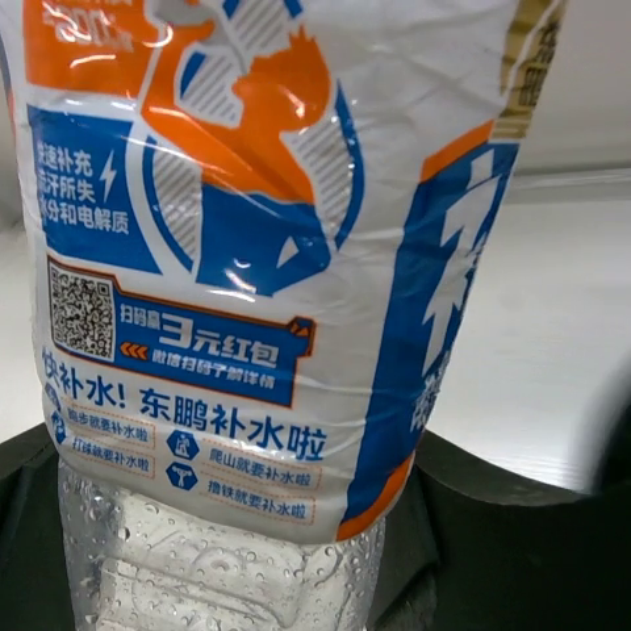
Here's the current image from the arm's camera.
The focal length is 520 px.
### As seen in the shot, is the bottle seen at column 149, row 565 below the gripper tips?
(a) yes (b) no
a

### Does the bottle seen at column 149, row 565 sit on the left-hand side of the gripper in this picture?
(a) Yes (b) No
a

